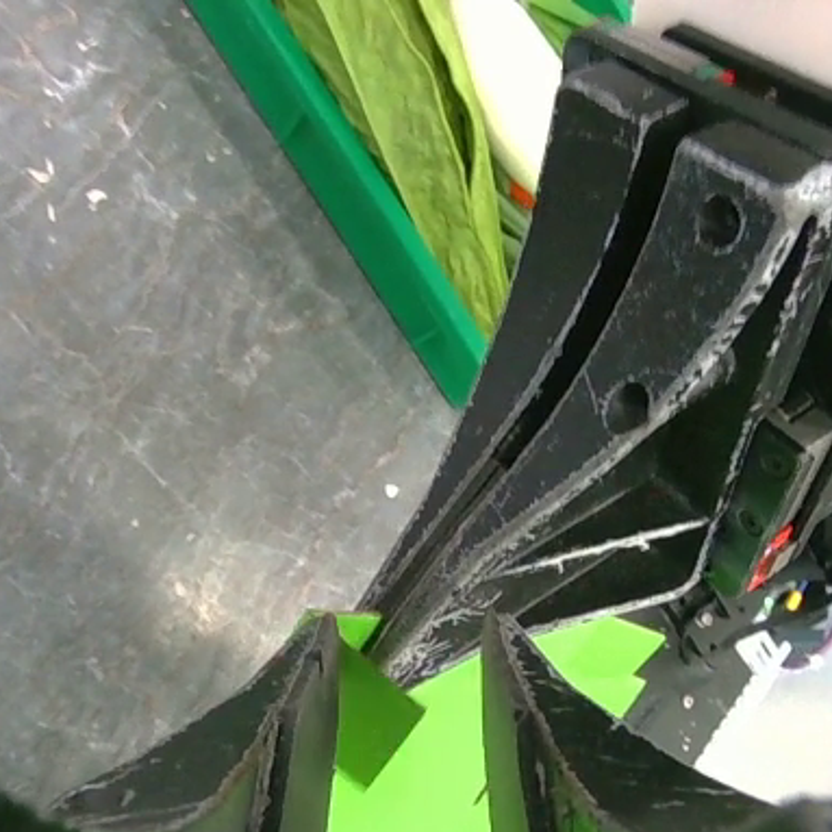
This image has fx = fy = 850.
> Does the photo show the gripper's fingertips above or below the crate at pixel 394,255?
Below.
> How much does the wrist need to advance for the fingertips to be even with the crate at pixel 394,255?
About 30.4 centimetres.
